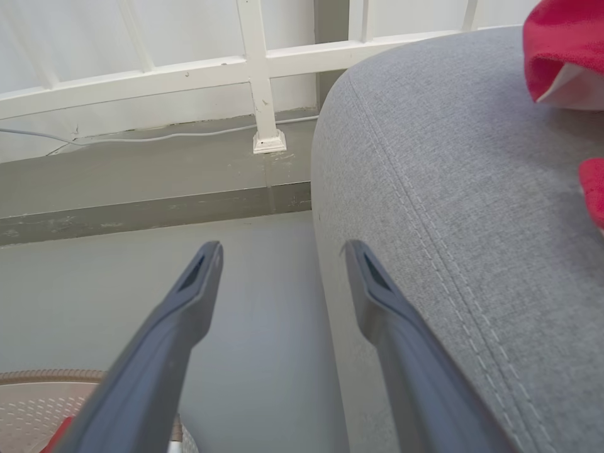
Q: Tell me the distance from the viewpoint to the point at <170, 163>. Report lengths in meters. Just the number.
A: 0.652
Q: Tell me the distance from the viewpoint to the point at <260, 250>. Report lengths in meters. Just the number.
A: 0.557
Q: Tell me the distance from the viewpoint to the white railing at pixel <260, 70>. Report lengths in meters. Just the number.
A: 0.552
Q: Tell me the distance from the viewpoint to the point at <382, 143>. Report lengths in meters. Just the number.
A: 0.214
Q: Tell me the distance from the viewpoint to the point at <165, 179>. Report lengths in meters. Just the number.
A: 0.609
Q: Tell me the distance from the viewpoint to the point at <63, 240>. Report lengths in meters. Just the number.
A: 0.601
